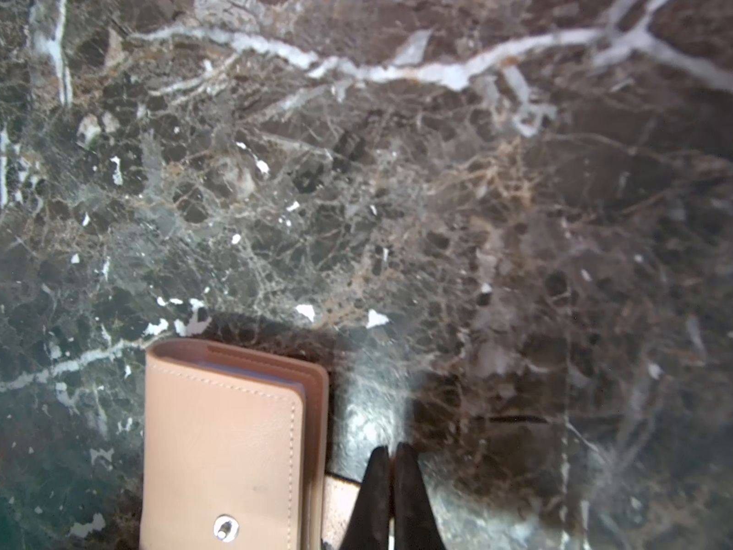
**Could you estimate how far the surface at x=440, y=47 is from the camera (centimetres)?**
9.8 cm.

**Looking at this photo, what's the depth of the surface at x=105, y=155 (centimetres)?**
15.5 cm.

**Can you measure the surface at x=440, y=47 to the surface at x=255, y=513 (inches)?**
6.2 in.

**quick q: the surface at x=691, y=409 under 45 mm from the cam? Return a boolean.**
False

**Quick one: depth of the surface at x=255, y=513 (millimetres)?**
107 mm.

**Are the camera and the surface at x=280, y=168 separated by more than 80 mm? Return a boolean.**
True

